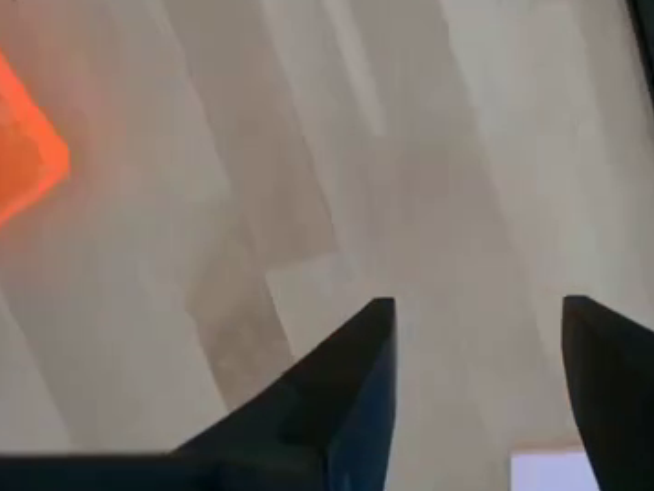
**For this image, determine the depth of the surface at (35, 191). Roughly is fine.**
~0.35 metres

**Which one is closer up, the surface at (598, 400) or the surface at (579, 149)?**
The surface at (598, 400)

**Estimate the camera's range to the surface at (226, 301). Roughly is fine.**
~0.35 metres

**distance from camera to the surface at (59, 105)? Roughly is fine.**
~0.34 metres

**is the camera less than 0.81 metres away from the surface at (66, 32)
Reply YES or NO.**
YES

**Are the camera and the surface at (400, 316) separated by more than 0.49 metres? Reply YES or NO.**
NO

